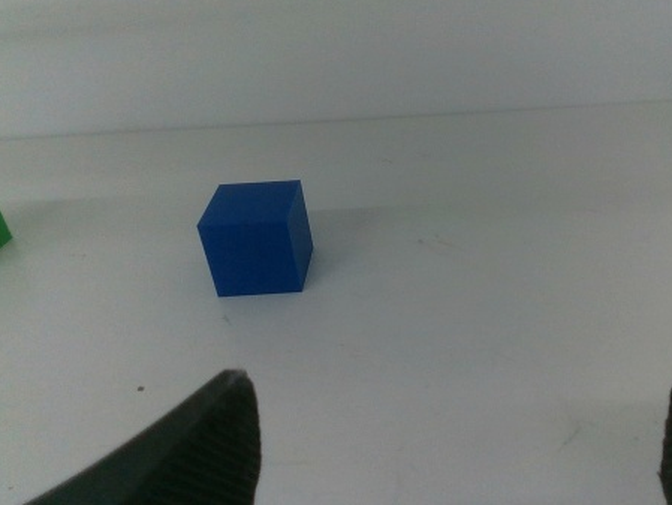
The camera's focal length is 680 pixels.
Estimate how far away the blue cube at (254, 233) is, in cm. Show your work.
Actual span ≈ 6.7 cm
Endpoints: (252, 184), (258, 294)
Span in the image = √((258 − 252)² + (294 − 184)²) = 110 px
Depth = focal length × actual span / span in the image = 680 × 6.7 / 110 = 41.4 cm
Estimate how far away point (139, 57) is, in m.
0.630
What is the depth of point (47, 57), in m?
0.632
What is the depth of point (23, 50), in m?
0.629
